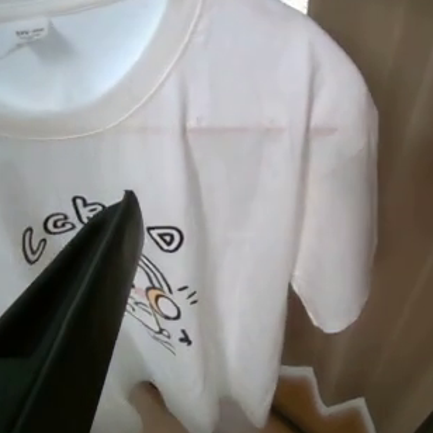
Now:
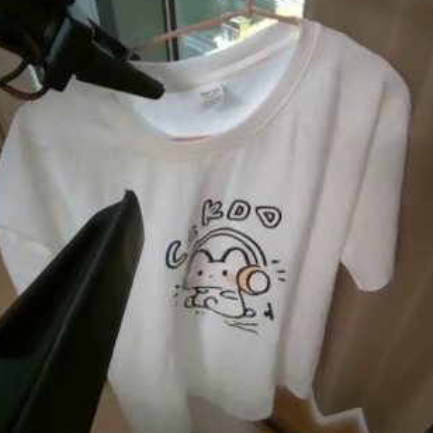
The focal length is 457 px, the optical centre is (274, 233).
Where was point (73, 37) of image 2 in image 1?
moved
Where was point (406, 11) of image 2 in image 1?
out of view
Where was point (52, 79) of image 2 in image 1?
moved
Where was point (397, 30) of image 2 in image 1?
[399, 17]
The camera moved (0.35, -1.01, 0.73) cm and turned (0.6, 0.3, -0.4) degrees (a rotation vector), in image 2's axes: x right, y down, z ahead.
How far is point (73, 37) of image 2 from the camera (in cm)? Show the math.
Match in image 1: it moved, so can't triangulate
Depth ≈ 30.7 cm
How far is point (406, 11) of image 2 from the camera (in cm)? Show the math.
Match in image 1: out of view, so can't triangulate
Depth ≈ 51.1 cm
